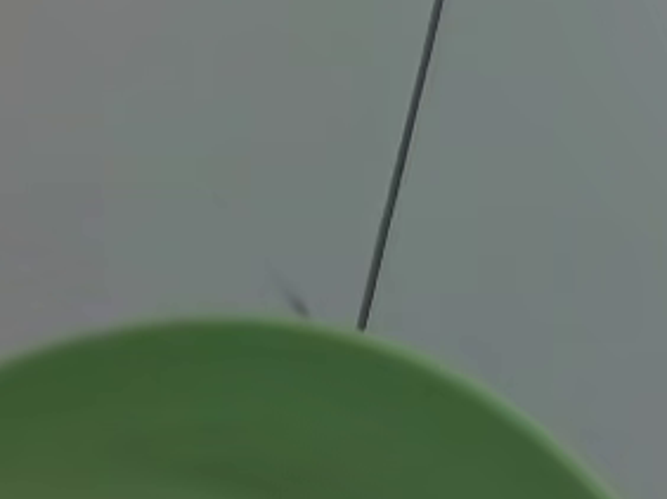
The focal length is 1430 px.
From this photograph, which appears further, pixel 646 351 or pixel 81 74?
pixel 81 74

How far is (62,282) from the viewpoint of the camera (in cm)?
58.7

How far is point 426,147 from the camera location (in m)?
0.56

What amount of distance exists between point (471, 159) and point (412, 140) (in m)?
0.03

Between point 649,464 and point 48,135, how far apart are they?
287mm

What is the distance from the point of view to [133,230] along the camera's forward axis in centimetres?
58.7

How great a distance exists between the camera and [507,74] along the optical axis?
0.56 m

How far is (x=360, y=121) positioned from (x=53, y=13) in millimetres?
158

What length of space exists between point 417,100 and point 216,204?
0.300 feet

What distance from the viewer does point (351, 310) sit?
548mm

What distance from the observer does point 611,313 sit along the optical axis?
51.8 cm

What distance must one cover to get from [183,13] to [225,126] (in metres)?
0.06

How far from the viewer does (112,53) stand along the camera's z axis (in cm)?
62.1

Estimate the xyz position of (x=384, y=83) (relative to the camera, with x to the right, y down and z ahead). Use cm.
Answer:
(2.1, -6.7, 57.9)

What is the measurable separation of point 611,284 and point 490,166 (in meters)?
0.07

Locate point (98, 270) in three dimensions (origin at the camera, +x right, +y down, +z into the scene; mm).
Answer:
(-94, 8, 584)

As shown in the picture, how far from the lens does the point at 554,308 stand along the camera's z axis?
52.4 cm

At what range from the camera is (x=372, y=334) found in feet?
1.78

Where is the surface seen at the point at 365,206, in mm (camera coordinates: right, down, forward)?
(12, -17, 562)

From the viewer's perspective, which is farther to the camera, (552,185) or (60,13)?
(60,13)
